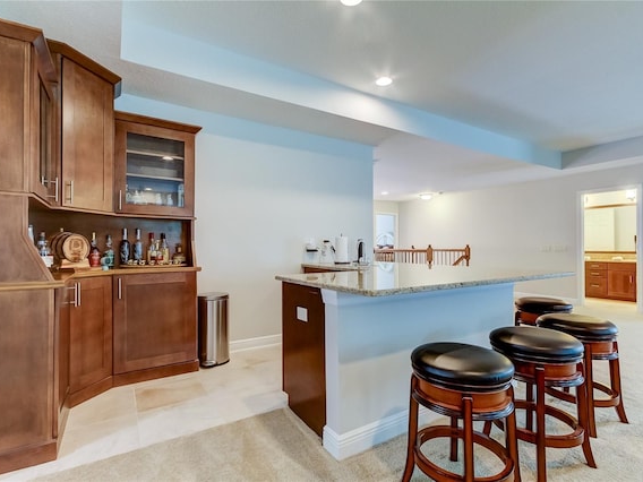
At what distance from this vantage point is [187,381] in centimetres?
284

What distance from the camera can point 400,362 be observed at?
2.07 m

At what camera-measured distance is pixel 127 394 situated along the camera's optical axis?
8.56ft

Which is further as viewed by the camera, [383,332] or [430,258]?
[430,258]

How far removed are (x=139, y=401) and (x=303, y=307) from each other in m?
1.48

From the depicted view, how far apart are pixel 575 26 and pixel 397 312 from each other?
241cm

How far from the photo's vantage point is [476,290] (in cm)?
241

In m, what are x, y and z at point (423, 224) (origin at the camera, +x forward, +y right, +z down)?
(9.52, 2.89, -0.46)

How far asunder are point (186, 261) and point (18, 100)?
1724 millimetres

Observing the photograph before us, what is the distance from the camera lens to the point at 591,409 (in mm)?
1941

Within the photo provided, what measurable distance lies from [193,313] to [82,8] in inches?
90.0

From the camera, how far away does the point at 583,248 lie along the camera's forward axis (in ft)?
19.8

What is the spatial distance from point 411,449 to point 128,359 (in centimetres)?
234

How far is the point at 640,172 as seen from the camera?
17.7 feet

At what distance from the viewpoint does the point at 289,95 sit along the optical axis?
3013 mm

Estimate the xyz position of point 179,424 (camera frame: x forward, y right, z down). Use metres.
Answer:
(2.15, -0.89, 1.16)

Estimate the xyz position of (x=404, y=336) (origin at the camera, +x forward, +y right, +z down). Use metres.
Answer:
(2.09, 0.51, 0.59)

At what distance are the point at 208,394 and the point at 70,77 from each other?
2458 mm

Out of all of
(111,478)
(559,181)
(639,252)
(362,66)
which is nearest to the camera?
(111,478)

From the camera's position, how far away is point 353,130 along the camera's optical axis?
3770mm

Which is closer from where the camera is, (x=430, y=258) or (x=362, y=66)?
(x=362, y=66)

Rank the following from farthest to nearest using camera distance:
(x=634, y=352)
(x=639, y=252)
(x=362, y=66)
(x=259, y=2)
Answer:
(x=639, y=252), (x=634, y=352), (x=362, y=66), (x=259, y=2)

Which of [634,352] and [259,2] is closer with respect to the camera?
[259,2]
